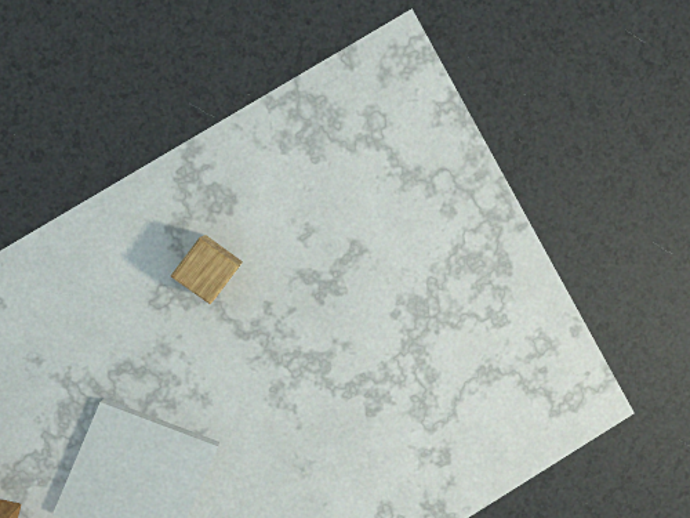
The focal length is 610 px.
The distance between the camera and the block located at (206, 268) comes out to 0.395 m.
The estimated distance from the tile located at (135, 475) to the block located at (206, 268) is 0.158 m.
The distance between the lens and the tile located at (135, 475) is 0.428 m.
